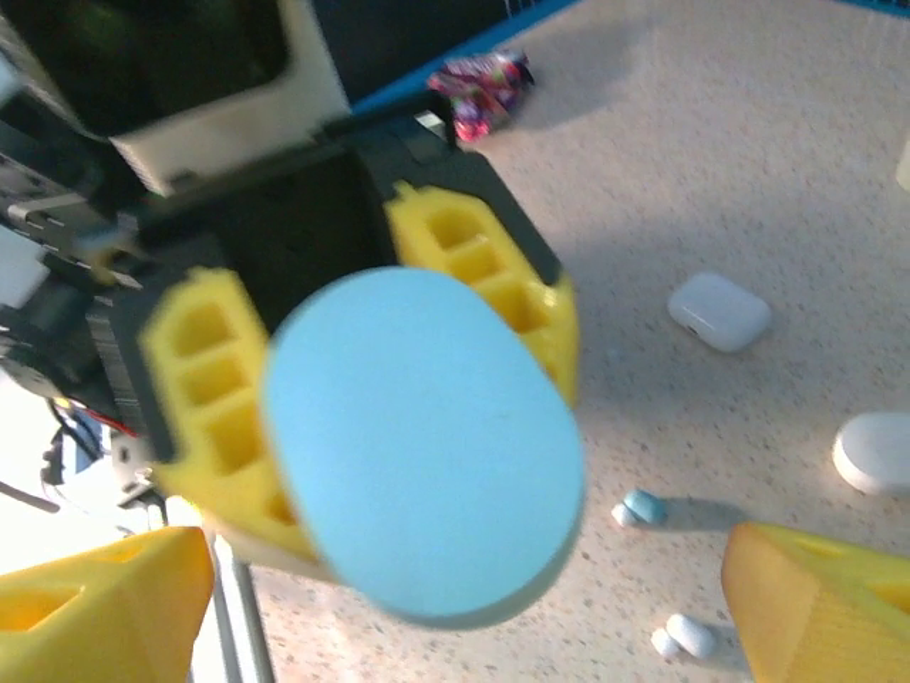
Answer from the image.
How far do the fingertips need to slide left or right to match up with the case located at (427,441)? Left: 0.006m
I'm the arm. In my wrist camera, how far is the case located at (427,441) above or below where I'm pointing? Up: 0.026m
